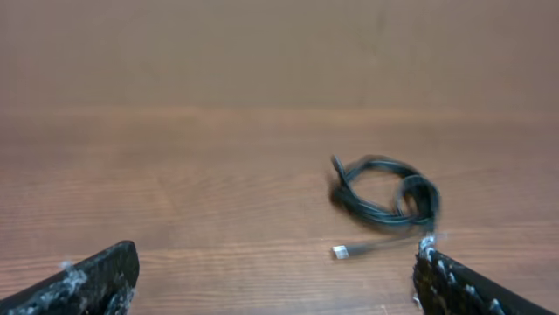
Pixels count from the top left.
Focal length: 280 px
Query: Of the two, the point at 190,53 and the point at 368,174, which is closest to the camera? Reply in plain English.
Result: Between the point at 190,53 and the point at 368,174, the one more in the foreground is the point at 368,174.
Query: Is the point at 182,41 farther from the camera than the point at 189,264, or is it the other way around? Reply in plain English.
Result: As for the point at 182,41 and the point at 189,264, the farther away is the point at 182,41.
Query: distance camera the point at 501,84
Reply in plain English.
Result: From where the picture was taken, the point at 501,84 is about 67.8 centimeters away.
